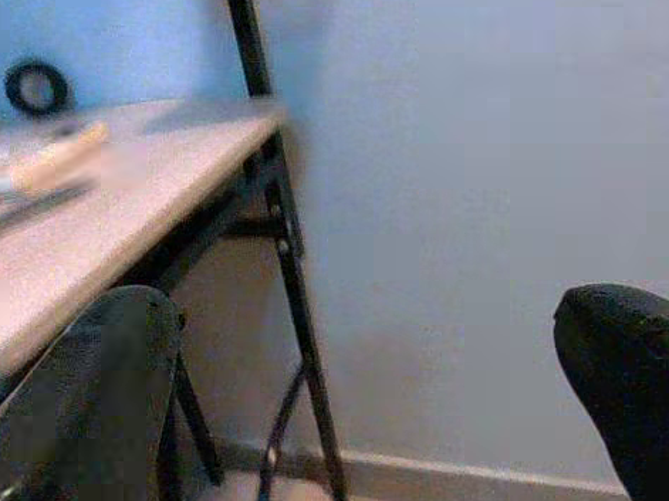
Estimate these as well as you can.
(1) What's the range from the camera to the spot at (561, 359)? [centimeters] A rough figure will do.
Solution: 10 cm
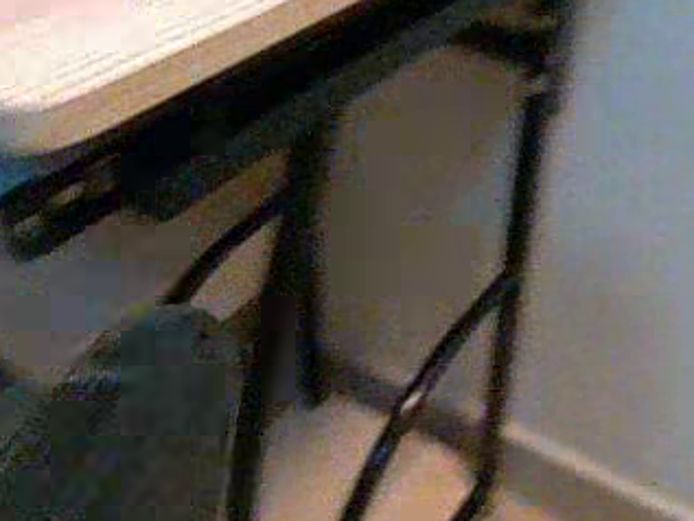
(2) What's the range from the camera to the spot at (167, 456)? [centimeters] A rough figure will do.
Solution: 8 cm
